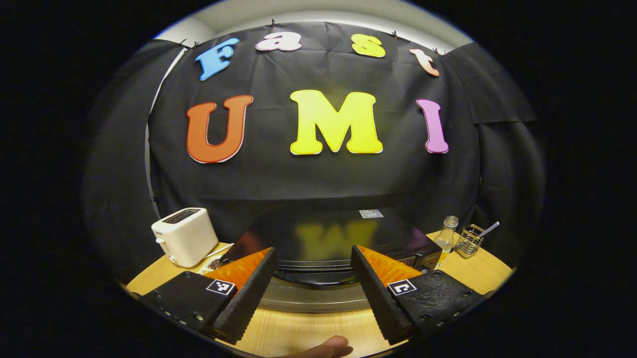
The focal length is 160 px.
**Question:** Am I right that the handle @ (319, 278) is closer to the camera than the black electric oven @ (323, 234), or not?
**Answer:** Yes.

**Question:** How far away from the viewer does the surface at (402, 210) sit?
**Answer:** 0.525 metres.

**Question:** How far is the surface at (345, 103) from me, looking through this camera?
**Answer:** 0.486 metres.

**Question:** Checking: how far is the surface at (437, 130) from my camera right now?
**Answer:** 0.483 metres.

